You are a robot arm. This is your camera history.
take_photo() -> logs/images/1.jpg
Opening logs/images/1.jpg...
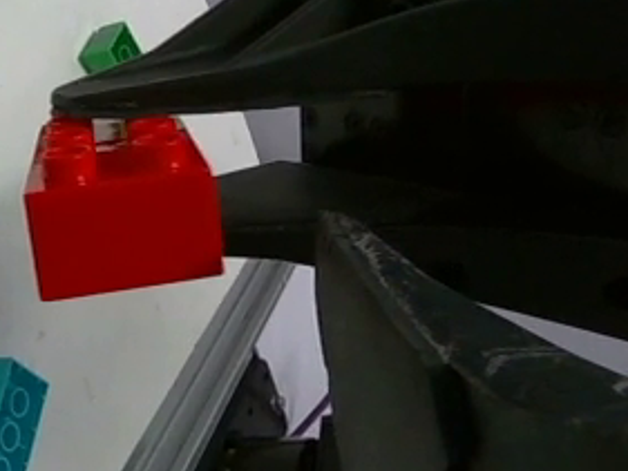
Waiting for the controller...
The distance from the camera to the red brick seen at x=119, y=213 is 0.144 metres.
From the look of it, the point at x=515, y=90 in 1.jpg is 0.194 metres from the camera.
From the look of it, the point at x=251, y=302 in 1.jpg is 0.702 metres from the camera.
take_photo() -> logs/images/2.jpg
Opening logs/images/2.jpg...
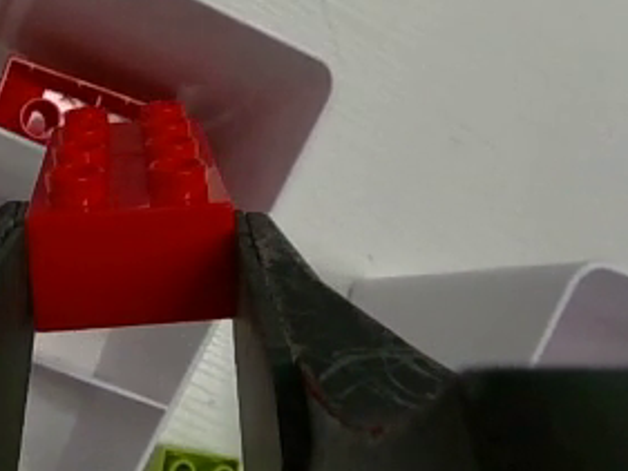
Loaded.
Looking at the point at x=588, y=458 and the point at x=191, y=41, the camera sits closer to the point at x=588, y=458.
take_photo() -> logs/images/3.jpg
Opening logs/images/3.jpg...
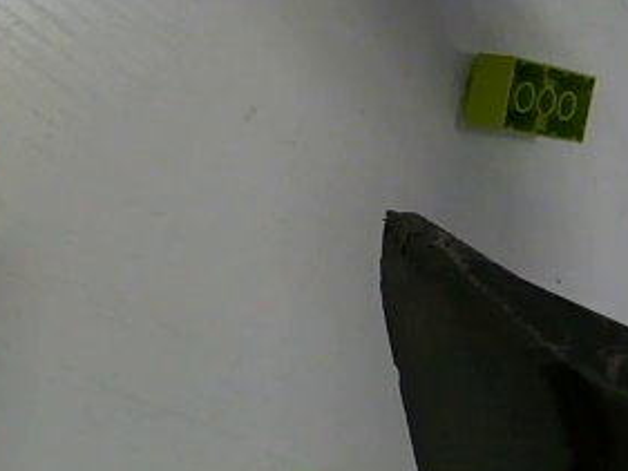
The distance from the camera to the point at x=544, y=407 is 0.090 metres.
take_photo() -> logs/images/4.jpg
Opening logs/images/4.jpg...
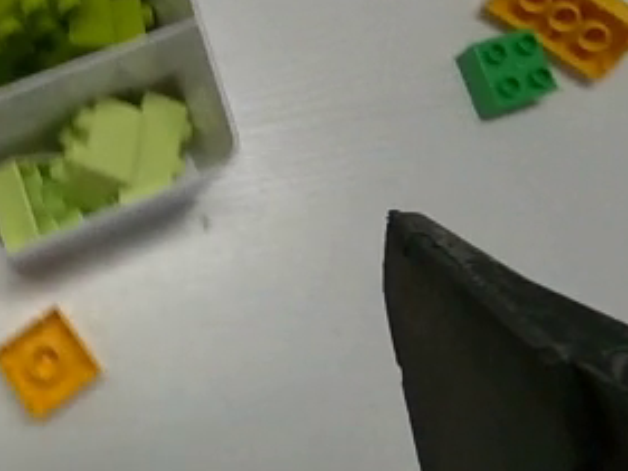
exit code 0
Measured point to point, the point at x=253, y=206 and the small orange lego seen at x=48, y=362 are 0.109 metres apart.
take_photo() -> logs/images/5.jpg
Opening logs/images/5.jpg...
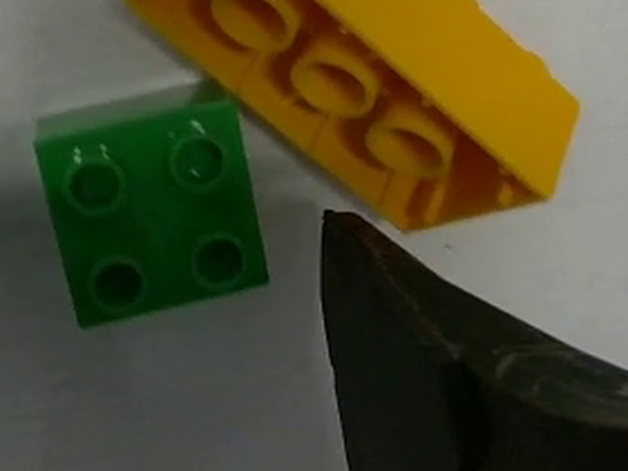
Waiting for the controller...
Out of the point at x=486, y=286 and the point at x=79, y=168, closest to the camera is the point at x=79, y=168.
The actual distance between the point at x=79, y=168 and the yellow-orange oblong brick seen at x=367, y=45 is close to 0.046 metres.
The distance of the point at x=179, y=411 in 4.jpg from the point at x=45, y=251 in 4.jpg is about 0.090 metres.
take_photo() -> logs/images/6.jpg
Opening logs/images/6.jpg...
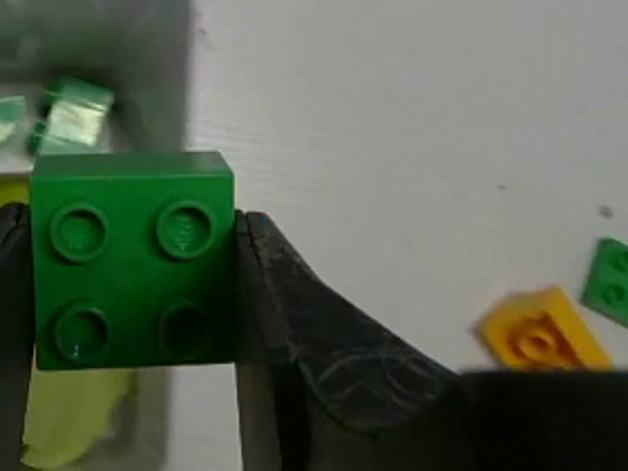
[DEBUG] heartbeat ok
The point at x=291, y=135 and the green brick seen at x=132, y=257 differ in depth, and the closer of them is the green brick seen at x=132, y=257.
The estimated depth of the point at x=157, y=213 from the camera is 0.135 metres.
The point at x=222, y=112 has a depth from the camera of 0.364 metres.
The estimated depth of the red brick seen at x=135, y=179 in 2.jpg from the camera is 0.149 metres.
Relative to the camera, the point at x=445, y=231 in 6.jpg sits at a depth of 0.402 metres.
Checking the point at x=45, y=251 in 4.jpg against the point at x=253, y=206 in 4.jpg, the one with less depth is the point at x=45, y=251 in 4.jpg.
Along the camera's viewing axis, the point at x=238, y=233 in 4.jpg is 0.380 metres out.
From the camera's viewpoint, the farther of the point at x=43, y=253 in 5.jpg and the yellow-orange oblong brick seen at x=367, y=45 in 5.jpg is the point at x=43, y=253 in 5.jpg.
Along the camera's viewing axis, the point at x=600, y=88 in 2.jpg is 0.452 metres out.
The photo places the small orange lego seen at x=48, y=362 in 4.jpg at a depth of 0.336 metres.
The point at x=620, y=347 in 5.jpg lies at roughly 0.189 metres from the camera.
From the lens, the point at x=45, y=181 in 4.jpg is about 0.327 metres away.
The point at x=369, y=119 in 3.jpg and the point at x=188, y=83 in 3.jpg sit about 0.091 metres from each other.
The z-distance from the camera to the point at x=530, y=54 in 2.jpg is 0.435 metres.
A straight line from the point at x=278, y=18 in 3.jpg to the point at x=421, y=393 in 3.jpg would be 0.212 metres long.
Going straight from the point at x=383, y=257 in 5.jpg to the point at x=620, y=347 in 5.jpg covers 0.087 metres.
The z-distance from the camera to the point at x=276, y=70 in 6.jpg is 0.374 metres.
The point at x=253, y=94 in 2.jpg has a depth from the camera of 0.255 metres.
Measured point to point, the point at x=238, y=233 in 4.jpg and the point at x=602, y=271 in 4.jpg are 0.167 metres apart.
